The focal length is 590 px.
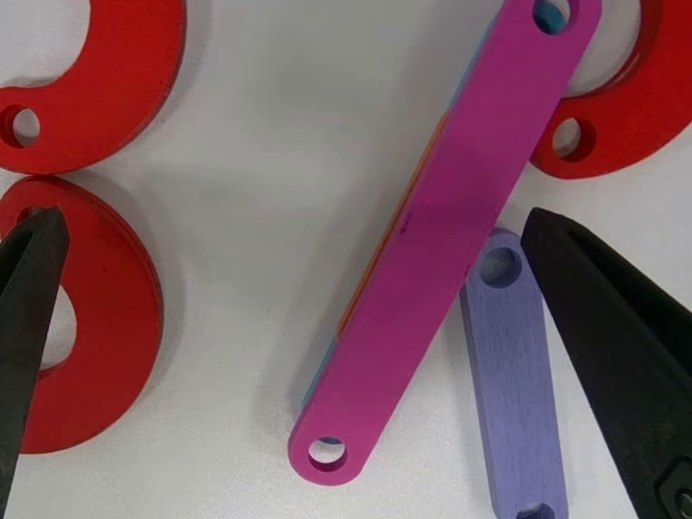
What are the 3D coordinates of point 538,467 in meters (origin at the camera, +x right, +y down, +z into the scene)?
(0.049, 0.054, 0.161)

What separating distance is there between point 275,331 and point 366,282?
2.7 centimetres

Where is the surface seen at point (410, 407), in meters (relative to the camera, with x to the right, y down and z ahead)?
(0.016, 0.039, 0.160)

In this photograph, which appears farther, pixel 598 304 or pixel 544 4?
pixel 544 4

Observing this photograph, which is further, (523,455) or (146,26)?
(523,455)

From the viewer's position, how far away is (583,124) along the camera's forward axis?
0.145 meters

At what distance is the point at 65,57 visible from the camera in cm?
12.5

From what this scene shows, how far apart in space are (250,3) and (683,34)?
0.094 metres

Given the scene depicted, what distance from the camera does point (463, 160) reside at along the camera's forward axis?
133mm

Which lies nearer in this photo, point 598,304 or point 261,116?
point 598,304

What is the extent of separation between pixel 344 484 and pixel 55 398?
0.080 m

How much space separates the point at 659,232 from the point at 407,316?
67mm

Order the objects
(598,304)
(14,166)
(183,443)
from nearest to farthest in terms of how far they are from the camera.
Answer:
(598,304) → (14,166) → (183,443)

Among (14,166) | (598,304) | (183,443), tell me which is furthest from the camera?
(183,443)

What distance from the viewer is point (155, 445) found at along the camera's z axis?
15.2 centimetres

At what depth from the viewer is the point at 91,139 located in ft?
0.407

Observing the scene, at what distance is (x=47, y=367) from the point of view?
0.142m

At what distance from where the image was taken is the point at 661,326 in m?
0.097

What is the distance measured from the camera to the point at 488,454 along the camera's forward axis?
161 mm

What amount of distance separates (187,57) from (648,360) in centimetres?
10.7

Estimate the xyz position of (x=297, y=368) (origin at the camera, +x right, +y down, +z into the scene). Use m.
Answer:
(-0.013, 0.028, 0.152)

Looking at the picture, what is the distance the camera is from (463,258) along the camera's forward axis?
5.48 inches
